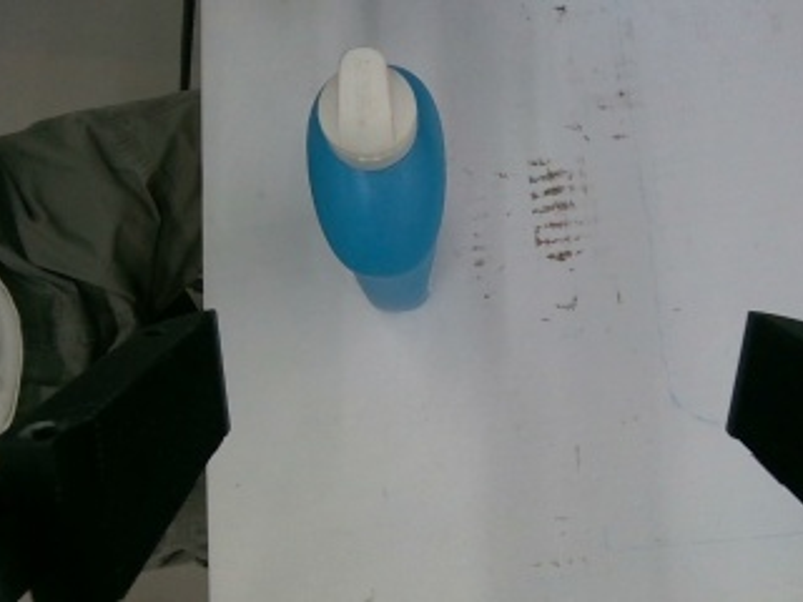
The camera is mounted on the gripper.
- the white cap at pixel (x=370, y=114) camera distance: 17 cm
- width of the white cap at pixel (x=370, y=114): 3 cm
